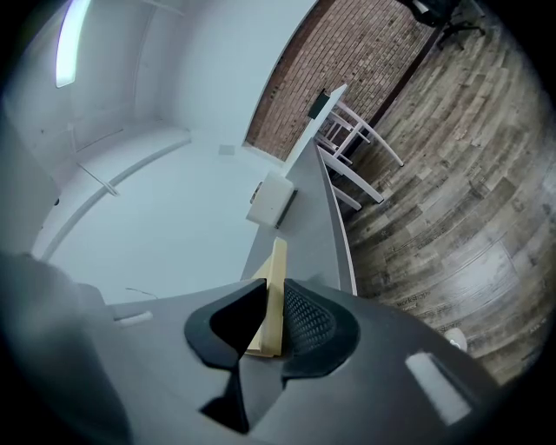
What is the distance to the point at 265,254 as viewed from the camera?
20.17 inches

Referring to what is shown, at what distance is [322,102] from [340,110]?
2.117 ft

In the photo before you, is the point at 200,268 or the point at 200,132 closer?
the point at 200,268

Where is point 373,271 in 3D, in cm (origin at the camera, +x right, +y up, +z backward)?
(61.3, -34.1, -68.4)

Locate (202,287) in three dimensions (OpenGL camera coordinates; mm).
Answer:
(-431, -401, -645)

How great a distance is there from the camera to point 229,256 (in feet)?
2.73

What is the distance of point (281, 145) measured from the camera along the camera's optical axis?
1.61 m

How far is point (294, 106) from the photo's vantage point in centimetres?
124.8

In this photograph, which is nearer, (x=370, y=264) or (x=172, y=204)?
(x=370, y=264)

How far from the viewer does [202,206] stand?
3.171ft

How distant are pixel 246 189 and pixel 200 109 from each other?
132.2 centimetres

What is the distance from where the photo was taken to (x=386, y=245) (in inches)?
26.95

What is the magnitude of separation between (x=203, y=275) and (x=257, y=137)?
5.558 feet

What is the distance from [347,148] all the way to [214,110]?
1.76 m

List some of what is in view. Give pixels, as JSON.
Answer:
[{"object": "lid", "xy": [276, 270]}]

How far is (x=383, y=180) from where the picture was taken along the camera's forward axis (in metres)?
0.89

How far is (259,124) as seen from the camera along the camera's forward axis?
4.803 feet
